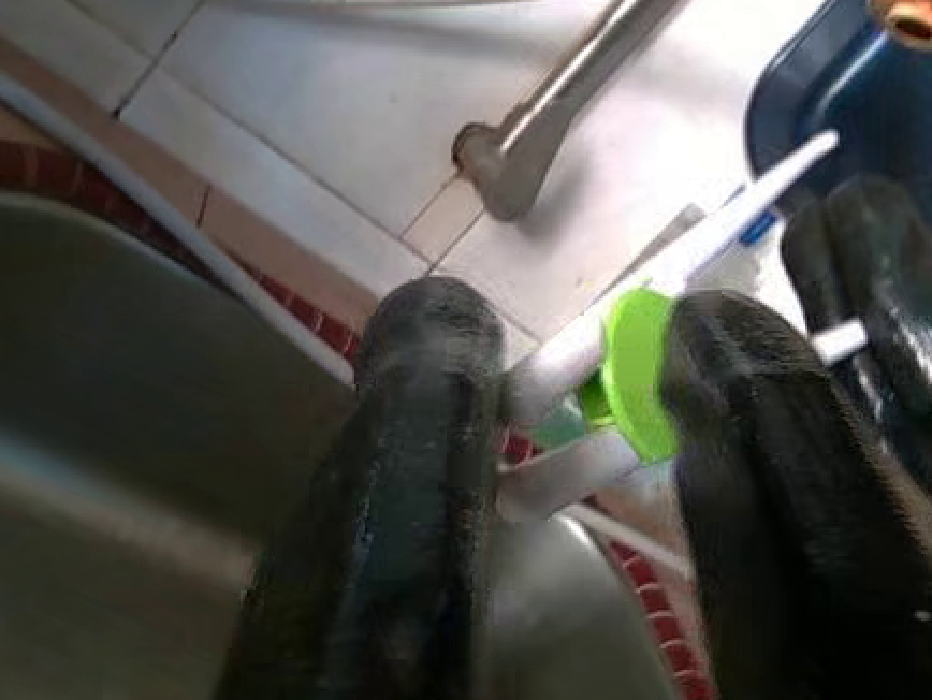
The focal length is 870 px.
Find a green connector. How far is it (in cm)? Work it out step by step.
Position in the image: (634, 374)
Opposite edges: (628, 291), (630, 445)
Size in the image = sqrt((630 - 628)^2 + (445 - 291)^2) = 154 px
Real size: about 2.1 cm
Depth = focal length * real size / size in the image = 870 * 2.1 / 154 = 11.9 cm
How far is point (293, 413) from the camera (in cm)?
44.2
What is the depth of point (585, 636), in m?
0.493
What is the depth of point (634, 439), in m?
0.112
